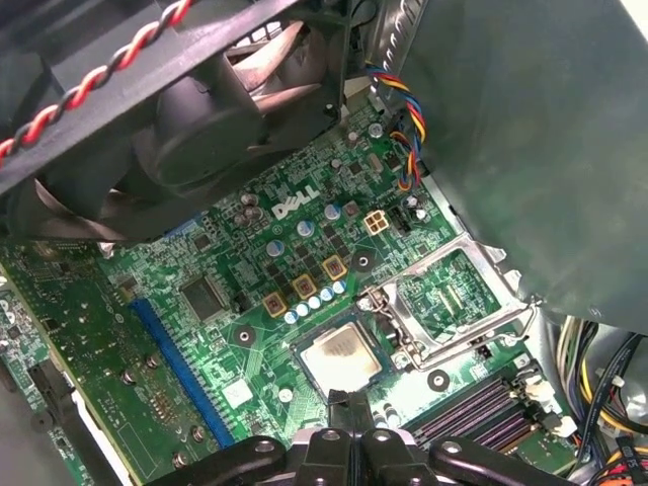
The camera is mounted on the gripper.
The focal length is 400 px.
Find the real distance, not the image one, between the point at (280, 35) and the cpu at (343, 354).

15.1 cm

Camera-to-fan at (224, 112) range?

10.6 cm

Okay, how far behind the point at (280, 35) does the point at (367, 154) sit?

10.2 cm

